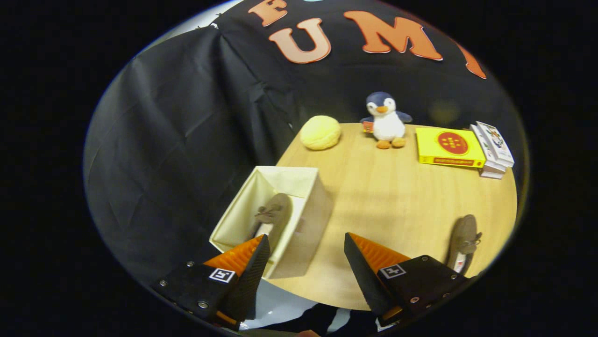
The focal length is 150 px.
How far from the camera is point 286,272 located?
24.7 centimetres

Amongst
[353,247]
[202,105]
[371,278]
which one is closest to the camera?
[371,278]

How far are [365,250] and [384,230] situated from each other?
0.917ft

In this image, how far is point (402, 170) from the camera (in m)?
0.41

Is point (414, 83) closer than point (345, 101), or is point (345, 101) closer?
point (414, 83)

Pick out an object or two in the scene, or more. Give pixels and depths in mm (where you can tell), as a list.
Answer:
- yellow round cushion [320, 132]: 551 mm
- flat yellow box [448, 147]
- plush penguin [387, 120]: 435 mm
- table [397, 201]: 354 mm
- cream fabric storage box [306, 206]: 287 mm

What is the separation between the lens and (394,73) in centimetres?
41.9

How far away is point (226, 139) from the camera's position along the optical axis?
77.3cm

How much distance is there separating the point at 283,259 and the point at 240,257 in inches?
6.97

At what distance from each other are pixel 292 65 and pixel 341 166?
68.1cm

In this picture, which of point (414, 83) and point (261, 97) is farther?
point (261, 97)

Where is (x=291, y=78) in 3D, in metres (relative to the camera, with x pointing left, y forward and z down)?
(0.076, 0.709, -0.623)

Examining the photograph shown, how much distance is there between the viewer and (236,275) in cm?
6.5

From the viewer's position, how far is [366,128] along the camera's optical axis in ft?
1.66

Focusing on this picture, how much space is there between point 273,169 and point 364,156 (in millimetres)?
312

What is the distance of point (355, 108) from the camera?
682mm

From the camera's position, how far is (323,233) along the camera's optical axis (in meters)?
0.37

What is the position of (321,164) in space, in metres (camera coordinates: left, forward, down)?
(-0.063, 0.563, -0.041)
